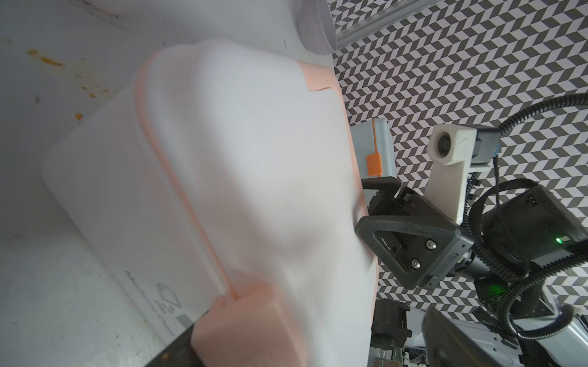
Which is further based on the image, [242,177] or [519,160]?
[519,160]

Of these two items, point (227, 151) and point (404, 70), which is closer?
point (227, 151)

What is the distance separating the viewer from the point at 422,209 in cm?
20.0

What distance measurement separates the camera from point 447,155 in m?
0.185

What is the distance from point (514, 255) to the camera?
197mm

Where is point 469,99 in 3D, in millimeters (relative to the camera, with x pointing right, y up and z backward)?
(466, 261, -597)

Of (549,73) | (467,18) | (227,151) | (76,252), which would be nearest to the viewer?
(227,151)

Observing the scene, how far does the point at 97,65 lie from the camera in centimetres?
15.9

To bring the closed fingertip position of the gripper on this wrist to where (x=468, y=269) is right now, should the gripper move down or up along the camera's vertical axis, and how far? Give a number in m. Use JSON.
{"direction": "down", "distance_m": 0.027}

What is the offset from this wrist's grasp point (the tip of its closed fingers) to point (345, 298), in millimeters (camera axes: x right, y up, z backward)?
(25, -18, -49)

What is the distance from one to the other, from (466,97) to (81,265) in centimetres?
82.9

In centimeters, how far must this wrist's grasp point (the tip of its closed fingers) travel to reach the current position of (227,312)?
4.0

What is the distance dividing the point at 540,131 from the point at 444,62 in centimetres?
30.9

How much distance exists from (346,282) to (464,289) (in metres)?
0.716

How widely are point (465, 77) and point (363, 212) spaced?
0.652 m

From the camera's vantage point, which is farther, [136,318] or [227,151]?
[136,318]

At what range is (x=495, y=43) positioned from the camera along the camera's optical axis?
553 mm

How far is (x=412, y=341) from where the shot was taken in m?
0.377

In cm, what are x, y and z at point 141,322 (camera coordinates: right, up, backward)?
(-13.5, -9.7, -16.5)

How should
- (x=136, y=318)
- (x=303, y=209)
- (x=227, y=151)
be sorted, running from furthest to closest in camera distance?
1. (x=136, y=318)
2. (x=303, y=209)
3. (x=227, y=151)

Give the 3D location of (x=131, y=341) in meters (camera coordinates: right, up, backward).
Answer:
(-0.138, -0.106, -0.158)

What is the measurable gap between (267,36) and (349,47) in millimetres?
464

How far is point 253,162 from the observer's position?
0.248ft

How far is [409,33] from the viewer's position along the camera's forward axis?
2.110 ft

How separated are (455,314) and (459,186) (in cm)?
70.4

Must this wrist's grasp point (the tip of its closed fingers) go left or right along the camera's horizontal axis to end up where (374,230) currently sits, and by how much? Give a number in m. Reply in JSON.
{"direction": "right", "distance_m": 0.055}

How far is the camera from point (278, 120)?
0.092 metres
